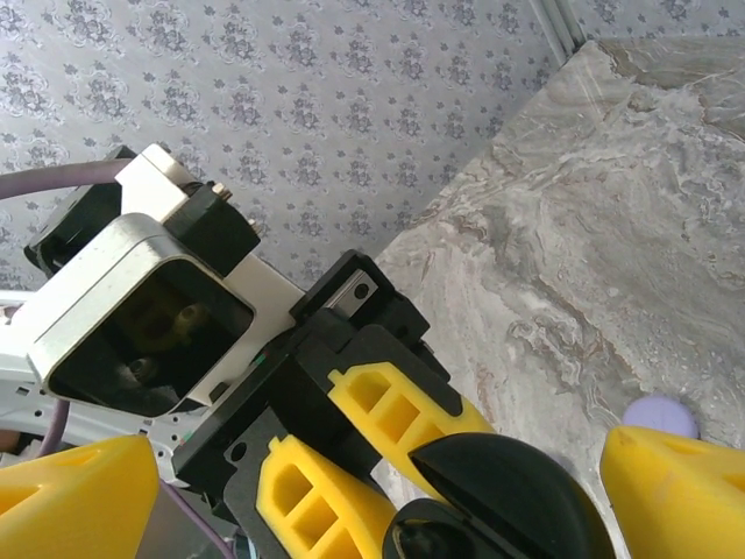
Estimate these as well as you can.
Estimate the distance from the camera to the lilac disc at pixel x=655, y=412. 341 millimeters
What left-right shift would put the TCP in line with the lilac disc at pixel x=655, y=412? right by 213 millimeters
